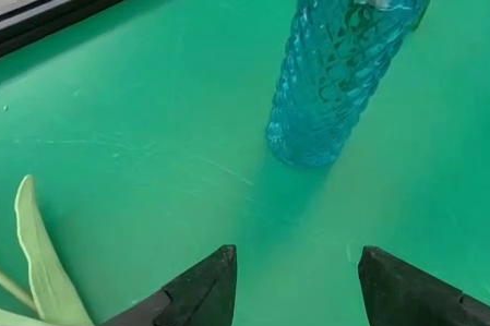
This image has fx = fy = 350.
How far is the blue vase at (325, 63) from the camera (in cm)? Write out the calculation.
True span: about 5.1 cm
Edge pixels: (287, 40), (374, 92)
Span in pixels = sqrt((374 - 287)^2 + (92 - 40)^2) = 101 px
Depth = focal length * true span / span in pixels = 350 * 5.1 / 101 = 17.7 cm
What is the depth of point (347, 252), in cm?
20.8
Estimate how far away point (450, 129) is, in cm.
27.1
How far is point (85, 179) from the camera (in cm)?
20.4
